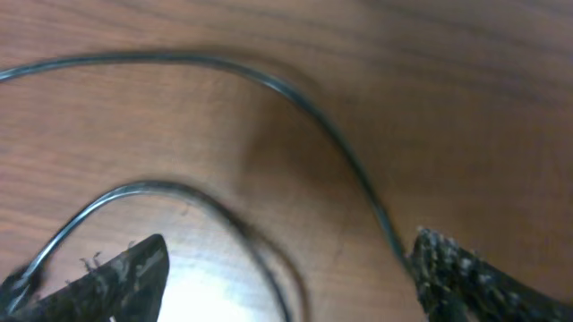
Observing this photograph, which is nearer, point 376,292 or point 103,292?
point 103,292

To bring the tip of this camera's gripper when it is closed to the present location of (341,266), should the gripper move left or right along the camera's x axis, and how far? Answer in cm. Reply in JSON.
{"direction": "right", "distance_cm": 2.9}

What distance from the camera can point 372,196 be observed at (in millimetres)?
146

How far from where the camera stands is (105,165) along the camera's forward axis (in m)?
0.144

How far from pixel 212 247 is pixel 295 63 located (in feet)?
0.332

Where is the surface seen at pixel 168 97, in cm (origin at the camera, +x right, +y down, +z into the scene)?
(-5.8, -3.1, 14.6)

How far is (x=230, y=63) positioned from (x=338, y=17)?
0.197 ft

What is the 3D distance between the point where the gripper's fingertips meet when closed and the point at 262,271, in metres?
0.055

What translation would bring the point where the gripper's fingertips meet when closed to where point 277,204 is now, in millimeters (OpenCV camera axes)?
(-3, -13, 51)

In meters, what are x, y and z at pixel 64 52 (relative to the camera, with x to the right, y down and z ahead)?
(-0.111, -0.055, 0.146)

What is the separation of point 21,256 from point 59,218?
2.6cm

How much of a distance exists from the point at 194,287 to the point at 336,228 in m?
0.076

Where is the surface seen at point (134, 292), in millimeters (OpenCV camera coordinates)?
(-38, 34, 74)

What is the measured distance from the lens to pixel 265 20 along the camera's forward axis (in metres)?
0.147

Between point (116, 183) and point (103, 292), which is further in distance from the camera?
point (116, 183)

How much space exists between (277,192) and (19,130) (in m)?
0.133

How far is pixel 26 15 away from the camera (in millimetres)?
146

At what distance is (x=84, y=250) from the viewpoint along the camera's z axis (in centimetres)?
14.3

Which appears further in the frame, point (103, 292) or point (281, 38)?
point (281, 38)

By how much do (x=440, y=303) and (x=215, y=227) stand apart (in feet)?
0.338

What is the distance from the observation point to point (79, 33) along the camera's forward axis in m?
0.146

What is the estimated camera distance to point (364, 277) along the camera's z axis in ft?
0.476

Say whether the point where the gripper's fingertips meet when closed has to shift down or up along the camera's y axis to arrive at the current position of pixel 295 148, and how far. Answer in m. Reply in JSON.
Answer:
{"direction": "up", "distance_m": 0.040}

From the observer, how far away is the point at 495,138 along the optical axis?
0.147 m

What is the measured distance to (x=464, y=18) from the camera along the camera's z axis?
149mm
